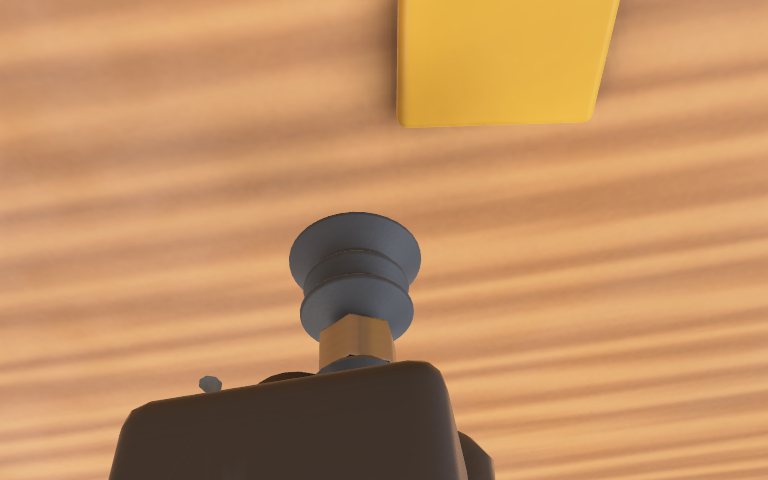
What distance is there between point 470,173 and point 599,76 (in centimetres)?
3.6

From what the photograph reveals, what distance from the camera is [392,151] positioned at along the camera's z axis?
0.155 metres

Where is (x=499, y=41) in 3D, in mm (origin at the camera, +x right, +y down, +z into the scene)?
(21, -37, 132)

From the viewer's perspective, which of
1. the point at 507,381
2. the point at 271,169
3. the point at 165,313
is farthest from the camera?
the point at 507,381

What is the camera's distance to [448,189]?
0.536 feet

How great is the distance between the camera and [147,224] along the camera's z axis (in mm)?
166

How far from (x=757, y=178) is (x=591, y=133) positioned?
0.044 metres

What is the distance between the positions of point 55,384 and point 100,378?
0.044 feet

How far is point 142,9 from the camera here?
13.0cm

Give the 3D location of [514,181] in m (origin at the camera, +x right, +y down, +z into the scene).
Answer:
(0.030, -0.013, 0.163)

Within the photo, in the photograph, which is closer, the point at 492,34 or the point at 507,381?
the point at 492,34

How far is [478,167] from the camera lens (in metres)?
0.159

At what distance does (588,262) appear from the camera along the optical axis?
0.599ft

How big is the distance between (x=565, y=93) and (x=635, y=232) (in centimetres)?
5.2

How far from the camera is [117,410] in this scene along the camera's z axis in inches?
8.55

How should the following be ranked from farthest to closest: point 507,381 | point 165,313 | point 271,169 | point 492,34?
1. point 507,381
2. point 165,313
3. point 271,169
4. point 492,34

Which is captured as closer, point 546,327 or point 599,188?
point 599,188

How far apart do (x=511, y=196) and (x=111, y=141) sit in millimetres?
89

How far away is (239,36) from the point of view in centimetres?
13.5

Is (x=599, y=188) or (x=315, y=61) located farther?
(x=599, y=188)

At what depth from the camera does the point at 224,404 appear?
0.067m

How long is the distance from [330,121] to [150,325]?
0.267 feet

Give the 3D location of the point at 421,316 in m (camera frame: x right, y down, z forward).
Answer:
(0.010, 0.021, 0.194)
